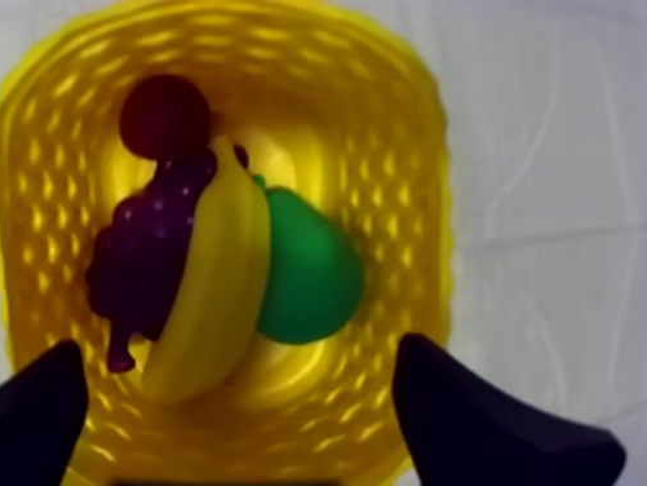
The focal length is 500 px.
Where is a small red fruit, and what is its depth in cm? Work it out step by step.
Location: (164, 115)
Opposite edges: (120, 118), (211, 118)
Size in pixels = 211 − 120 = 91 px
Real size ≈ 4.6 cm
Distance = focal length × real size ÷ size in pixels = 500 × 4.6 ÷ 91 = 25.3 cm
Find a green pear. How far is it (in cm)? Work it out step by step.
Location: (315, 278)
Opposite edges: (308, 205), (311, 342)
Size in pixels = √((311 − 308)² + (342 − 205)²) = 137 px
Real size ≈ 7.0 cm
Distance = focal length × real size ÷ size in pixels = 500 × 7.0 ÷ 137 = 25.5 cm
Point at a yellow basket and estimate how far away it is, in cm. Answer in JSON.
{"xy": [18, 194], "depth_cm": 18.8}
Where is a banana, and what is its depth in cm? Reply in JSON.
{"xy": [212, 278], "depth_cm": 21.0}
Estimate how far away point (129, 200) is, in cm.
24.1
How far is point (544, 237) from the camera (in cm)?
30.8
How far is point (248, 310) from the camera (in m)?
0.221
